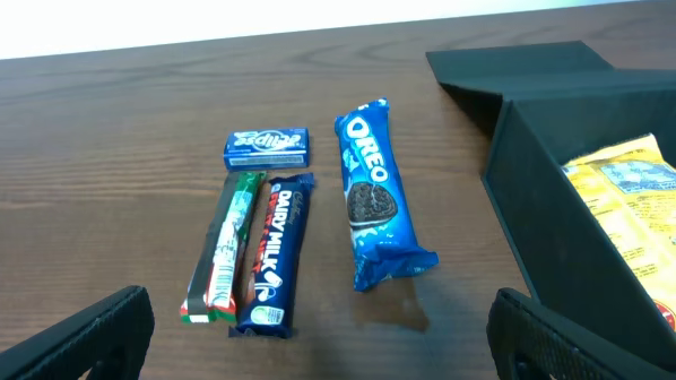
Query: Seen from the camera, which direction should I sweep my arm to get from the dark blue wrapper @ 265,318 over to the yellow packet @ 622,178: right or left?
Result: right
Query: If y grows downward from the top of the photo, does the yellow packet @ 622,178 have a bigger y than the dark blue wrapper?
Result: no
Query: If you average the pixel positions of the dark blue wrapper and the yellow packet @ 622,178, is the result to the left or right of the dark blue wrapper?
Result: right
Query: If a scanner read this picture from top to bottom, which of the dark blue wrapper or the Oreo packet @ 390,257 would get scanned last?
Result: the dark blue wrapper
